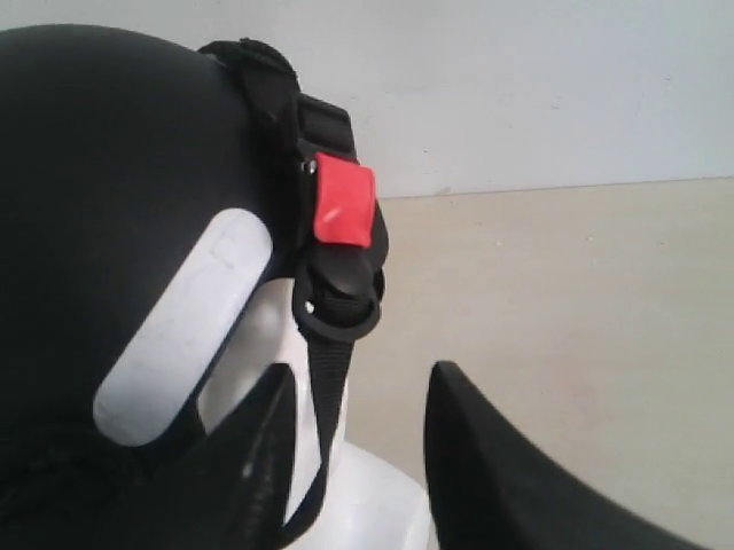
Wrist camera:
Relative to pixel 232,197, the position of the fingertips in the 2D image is lower.
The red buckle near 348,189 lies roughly 6.4 centimetres from the fingertips.
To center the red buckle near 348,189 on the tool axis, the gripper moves 0.4 centimetres to the left and 3.2 centimetres up.
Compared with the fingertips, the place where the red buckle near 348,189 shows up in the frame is higher.
